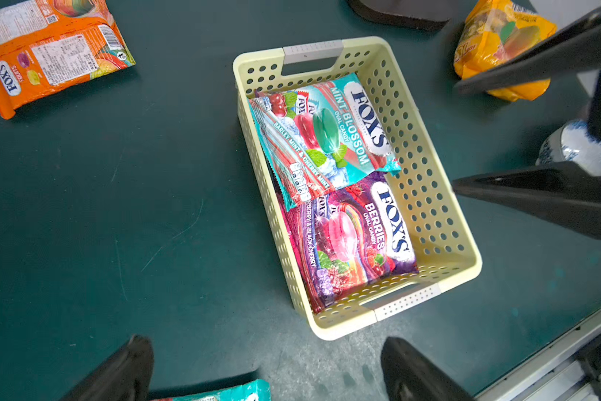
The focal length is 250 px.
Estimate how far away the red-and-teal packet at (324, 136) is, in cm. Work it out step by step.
Real size ≈ 12.1 cm
Opposite edges: (306, 86), (342, 187)
Apparent size = √((342 - 306)² + (187 - 86)²) = 107 px
Distance = focal length × real size / apparent size = 250 × 12.1 / 107 = 28.3 cm
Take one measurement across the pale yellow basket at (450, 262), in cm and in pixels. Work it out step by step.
Real size ≈ 29.5 cm
Opposite edges: (289, 47), (400, 311)
Apparent size = √((400 - 289)² + (311 - 47)²) = 286 px
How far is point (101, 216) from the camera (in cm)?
28.9
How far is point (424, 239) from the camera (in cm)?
32.3
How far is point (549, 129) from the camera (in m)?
0.445
